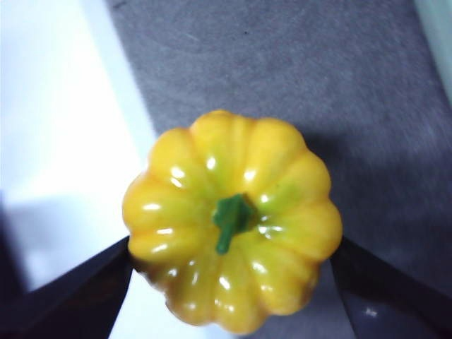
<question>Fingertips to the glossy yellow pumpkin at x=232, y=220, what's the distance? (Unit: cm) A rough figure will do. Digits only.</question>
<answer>4</answer>
